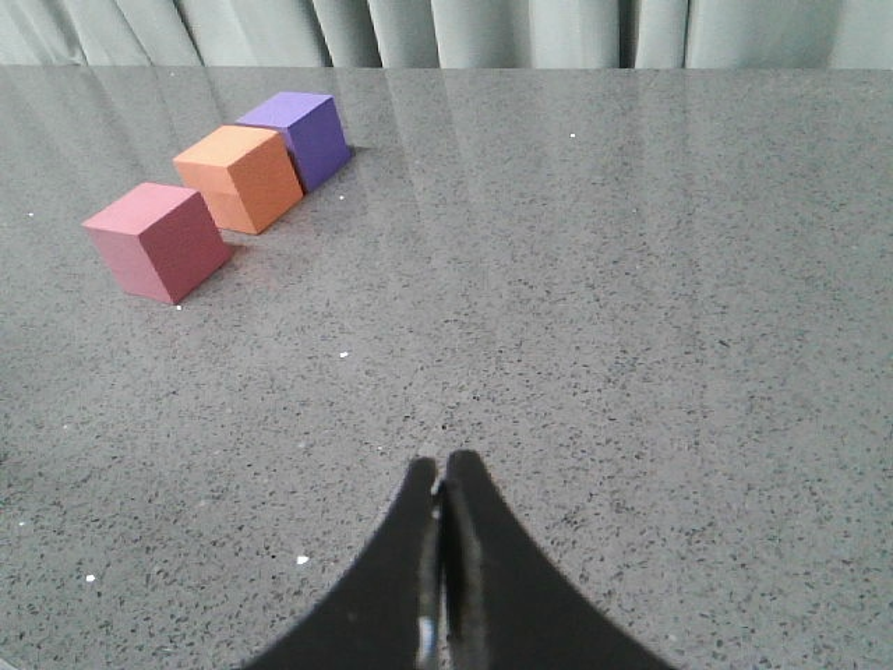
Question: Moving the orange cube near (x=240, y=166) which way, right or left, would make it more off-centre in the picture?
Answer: Left.

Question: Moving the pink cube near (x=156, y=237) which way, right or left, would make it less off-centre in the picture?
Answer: Right.

